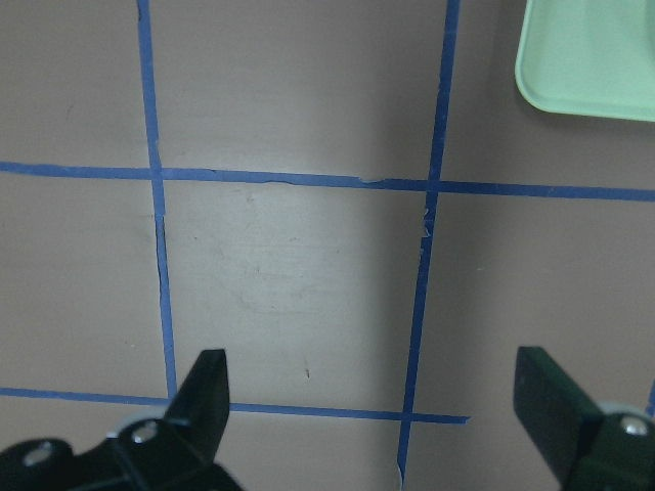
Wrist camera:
Give me the depth of pixel (310, 103).
A: 83.1 cm
B: 39.3 cm
Answer: B
how far is pixel (335, 293) from pixel (96, 328) in real life
A: 13.8 cm
B: 23.7 cm
C: 8.0 cm
Answer: B
Can you tell how far pixel (96, 328) is from the camera?
A: 189.9 cm
B: 118.9 cm
C: 46.7 cm
D: 74.5 cm
Answer: C
Compute the depth of pixel (335, 293) in camera coordinates.
A: 66.7 cm
B: 100.1 cm
C: 29.6 cm
D: 44.4 cm
Answer: D
How far does the camera sit from pixel (344, 114)?
A: 18.0 cm
B: 39.4 cm
Answer: B
What's the distance to pixel (141, 292) from the camera position?
A: 45.2 cm
B: 78.9 cm
C: 25.9 cm
Answer: A
